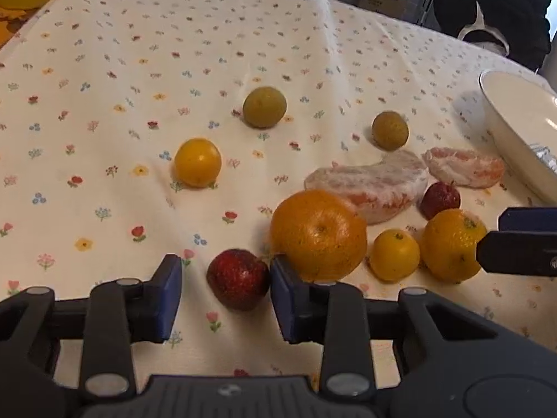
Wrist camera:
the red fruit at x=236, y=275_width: 25 millimetres
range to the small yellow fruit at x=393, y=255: 179 millimetres
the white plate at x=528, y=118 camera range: 342 millimetres
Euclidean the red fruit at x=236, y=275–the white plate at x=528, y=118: 372 millimetres
